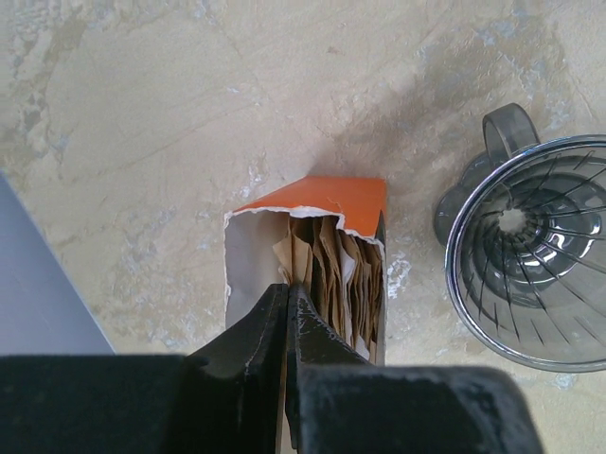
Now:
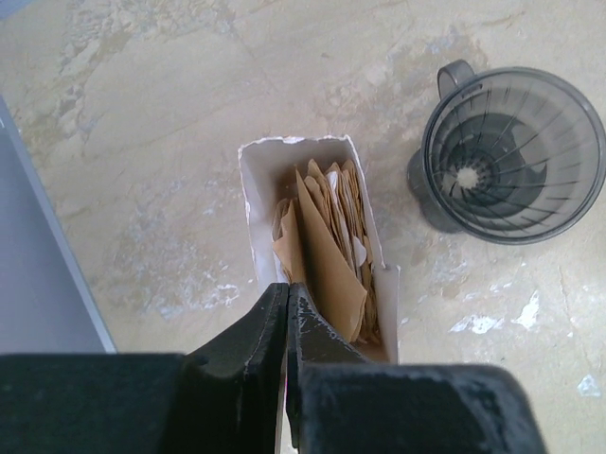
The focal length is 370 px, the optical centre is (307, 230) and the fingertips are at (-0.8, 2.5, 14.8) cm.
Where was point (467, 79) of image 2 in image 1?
[524, 151]
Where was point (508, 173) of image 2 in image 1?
[567, 231]
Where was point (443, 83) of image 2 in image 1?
[488, 134]
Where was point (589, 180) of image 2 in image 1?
out of view
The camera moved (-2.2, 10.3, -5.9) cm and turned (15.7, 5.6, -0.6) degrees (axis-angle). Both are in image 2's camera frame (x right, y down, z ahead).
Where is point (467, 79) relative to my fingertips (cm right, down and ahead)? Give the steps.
Same point in image 1: (524, 151)
Lens distortion: small
Without the rotation = (524, 151) rotated by (-15.7, -5.6, 0.6) degrees = (475, 257)
Shift in y = 257 - 79 = 178 px
Pixels from centre = 257 - 230 = 27 px
Depth = (focal length * move down - pixels from centre * move ahead) / shift = (370 * 10.3 - 27 * (-5.9)) / 178 = (3811 - (-159.3)) / 178 = 3970.3 / 178 = 22.3 cm
Right of the camera = (x - centre x) * depth / focal length = (467 - 307) * 22.3 / 370 = 9.6 cm
Down from the camera = (y - centre y) * depth / focal length = (79 - 230) * 22.3 / 370 = -9.1 cm
Offset = (right, down, depth) - fingertips = (9.6, -9.1, 22.3) - (-0.8, 2.5, 14.8) = (10.4, -11.6, 7.5) cm
Between the fingers? no
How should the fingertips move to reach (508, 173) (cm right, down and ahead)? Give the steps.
Same point in image 1: (567, 231)
Lens distortion: small
Without the rotation = (567, 231) rotated by (-15.7, -5.6, 0.6) degrees = (524, 334)
Shift in y = 334 - 173 = 161 px
Pixels from centre = 334 - 230 = 104 px
Depth = (focal length * move down - pixels from centre * move ahead) / shift = (370 * 10.3 - 104 * (-5.9)) / 161 = (3811 - (-613.6)) / 161 = 4424.6 / 161 = 27.5 cm
Right of the camera: about 15.1 cm
Down from the camera: about -4.3 cm
Offset = (right, down, depth) - fingertips = (15.1, -4.3, 27.5) - (-0.8, 2.5, 14.8) = (15.9, -6.8, 12.7) cm
Between the fingers? no
